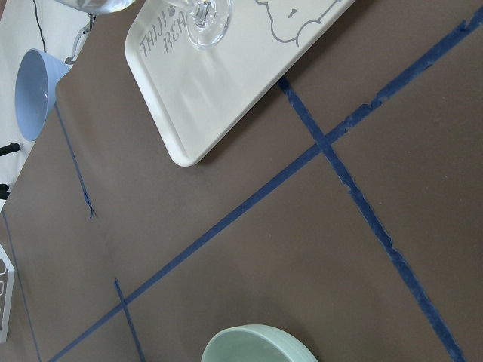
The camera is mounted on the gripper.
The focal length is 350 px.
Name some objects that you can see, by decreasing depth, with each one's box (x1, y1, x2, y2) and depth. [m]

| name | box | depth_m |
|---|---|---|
| white tray | [0, 245, 14, 343] | 0.847 |
| light blue bowl | [15, 49, 69, 141] | 0.783 |
| white tray | [125, 0, 355, 167] | 0.413 |
| light green bowl | [202, 324, 317, 362] | 0.333 |

